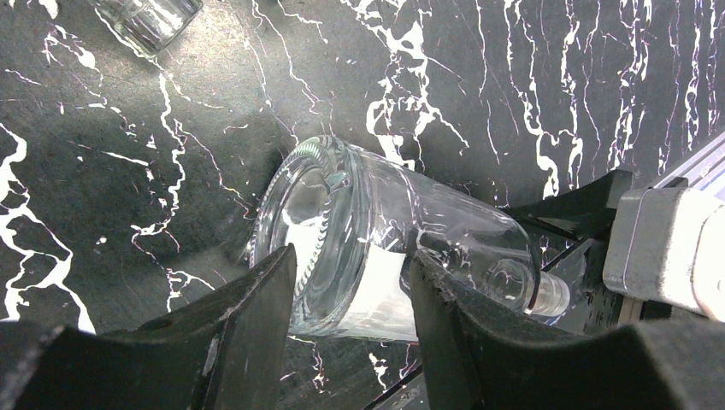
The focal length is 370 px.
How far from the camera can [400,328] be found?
0.174 metres

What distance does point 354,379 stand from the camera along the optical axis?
277 mm

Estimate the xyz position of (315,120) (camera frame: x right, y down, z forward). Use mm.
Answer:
(-24, -51, 214)

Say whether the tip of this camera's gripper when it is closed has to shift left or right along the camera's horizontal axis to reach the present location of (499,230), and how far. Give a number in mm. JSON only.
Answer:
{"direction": "right", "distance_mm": 84}

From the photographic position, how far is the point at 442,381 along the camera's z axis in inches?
3.46

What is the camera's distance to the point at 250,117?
196 millimetres

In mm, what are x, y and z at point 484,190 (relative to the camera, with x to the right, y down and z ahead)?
(103, -14, 296)

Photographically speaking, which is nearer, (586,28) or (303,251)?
(303,251)

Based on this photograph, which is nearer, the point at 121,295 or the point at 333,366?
the point at 121,295

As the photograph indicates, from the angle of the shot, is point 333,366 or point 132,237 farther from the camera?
point 333,366

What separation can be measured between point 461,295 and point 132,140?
162mm

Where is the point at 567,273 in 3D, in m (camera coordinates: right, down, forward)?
(0.224, 0.069, 0.389)

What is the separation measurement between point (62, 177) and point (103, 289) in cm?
5.7

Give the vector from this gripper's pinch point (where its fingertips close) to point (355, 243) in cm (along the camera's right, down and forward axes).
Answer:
(0.2, -0.4, 0.3)

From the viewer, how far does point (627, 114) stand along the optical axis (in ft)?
1.221

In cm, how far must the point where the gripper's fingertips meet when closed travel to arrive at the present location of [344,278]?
1.2

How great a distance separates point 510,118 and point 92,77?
271mm

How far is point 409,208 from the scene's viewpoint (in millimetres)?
170

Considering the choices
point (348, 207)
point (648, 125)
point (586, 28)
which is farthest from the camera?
point (648, 125)

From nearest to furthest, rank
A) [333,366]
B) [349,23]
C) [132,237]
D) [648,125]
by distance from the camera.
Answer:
[132,237] < [349,23] < [333,366] < [648,125]

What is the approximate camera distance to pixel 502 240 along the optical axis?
8.23 inches

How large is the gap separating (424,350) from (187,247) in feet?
0.462

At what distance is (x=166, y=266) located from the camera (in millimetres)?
193

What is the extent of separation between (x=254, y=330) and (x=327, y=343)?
182 mm

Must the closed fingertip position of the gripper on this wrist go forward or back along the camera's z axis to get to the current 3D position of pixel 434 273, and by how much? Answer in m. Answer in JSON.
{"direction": "back", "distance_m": 0.039}

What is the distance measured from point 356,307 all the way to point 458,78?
7.14 inches

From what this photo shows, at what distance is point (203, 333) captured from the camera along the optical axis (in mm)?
62
